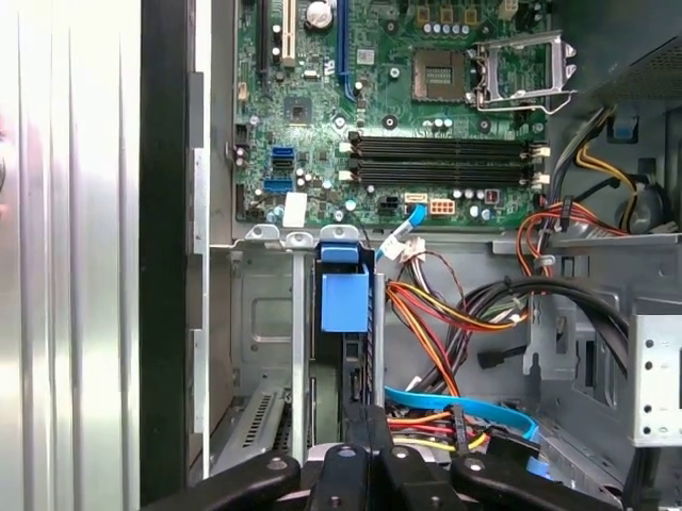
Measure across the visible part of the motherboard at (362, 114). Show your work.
Physical span ~ 24.3 cm
Endpoints: (236, 114), (546, 114)
Span in the image = 546 - 236 = 310 px
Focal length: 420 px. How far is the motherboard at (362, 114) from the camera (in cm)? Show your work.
Distance = focal length * physical span / span in the image = 420 * 24.3 / 310 = 32.9 cm
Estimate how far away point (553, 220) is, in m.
0.318
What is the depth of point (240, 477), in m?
0.097
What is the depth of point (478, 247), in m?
0.343
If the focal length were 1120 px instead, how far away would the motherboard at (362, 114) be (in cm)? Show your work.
Distance = focal length * physical span / span in the image = 1120 * 24.3 / 310 = 87.8 cm
